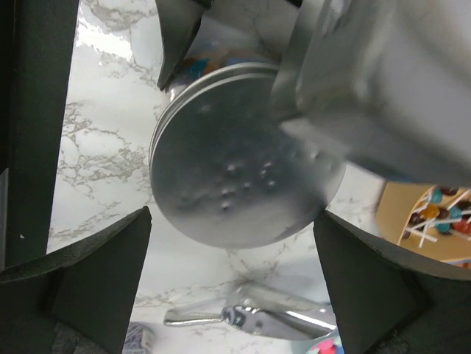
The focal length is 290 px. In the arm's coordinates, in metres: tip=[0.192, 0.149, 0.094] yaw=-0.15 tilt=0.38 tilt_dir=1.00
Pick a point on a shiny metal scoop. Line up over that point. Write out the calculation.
Shiny metal scoop: at (251, 313)
Going straight down, the gripper lands at: (230, 217)
Error right in the image ≈ 0.030 m
Error up in the image ≈ -0.169 m
Image right, in the arm's axes = (cos(yaw), sin(yaw)) = (cos(-0.15), sin(-0.15)) = (0.989, -0.149)
Image up, in the arm's axes = (-sin(yaw), cos(yaw)) = (0.149, 0.989)
Move = error right · image right + error up · image up = 0.030 · (0.989, -0.149) + (-0.169) · (0.149, 0.989) = (0.004, -0.172) m
Target = tip + move = (0.192, 0.149) + (0.004, -0.172) = (0.196, -0.023) m
Distance to move = √(0.004² + (-0.172)²) = 0.172 m
Lined up before moving (within 0.02 m)? 0.172 ≥ 0.02, so no
